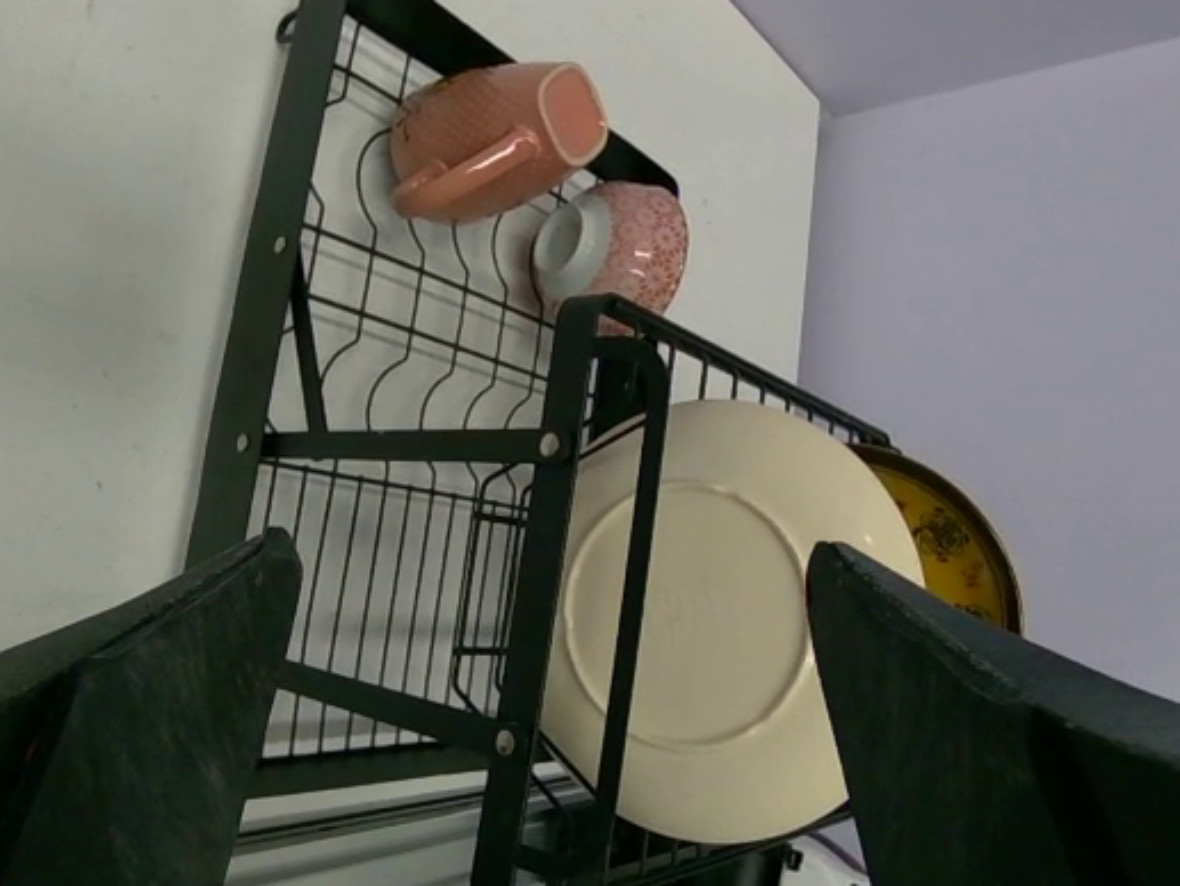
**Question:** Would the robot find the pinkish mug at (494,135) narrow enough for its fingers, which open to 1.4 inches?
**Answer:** nope

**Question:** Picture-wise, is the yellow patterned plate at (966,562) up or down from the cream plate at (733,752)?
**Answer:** up

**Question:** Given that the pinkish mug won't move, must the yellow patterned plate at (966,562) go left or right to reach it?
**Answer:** left

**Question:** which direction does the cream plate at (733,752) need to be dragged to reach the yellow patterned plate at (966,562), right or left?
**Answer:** right

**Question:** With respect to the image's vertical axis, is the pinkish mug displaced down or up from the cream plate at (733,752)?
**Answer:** up

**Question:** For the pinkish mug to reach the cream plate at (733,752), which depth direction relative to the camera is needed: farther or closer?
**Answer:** closer

